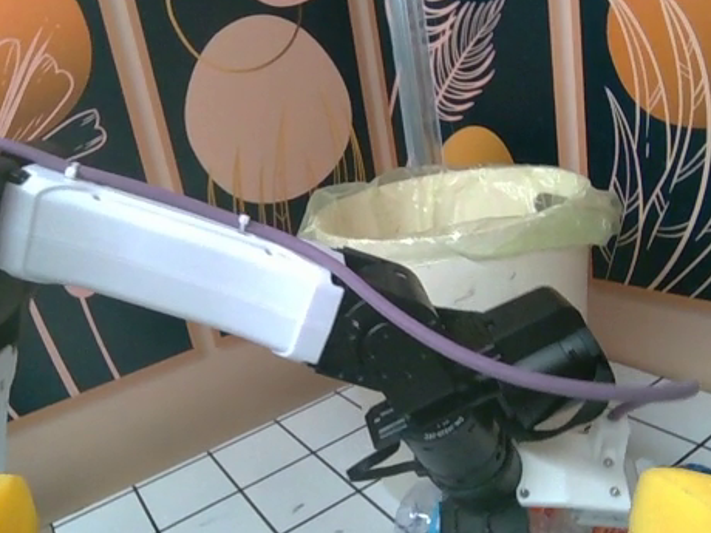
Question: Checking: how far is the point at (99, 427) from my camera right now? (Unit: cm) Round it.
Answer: 77 centimeters.

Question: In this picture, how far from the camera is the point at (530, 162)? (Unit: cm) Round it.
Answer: 85 centimeters.

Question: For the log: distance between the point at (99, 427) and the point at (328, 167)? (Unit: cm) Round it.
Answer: 48 centimeters.

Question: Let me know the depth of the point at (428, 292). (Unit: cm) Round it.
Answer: 49 centimeters.

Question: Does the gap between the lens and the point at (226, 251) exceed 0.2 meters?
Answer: Yes.

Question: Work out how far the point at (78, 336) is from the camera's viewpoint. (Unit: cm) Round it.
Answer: 74 centimeters.

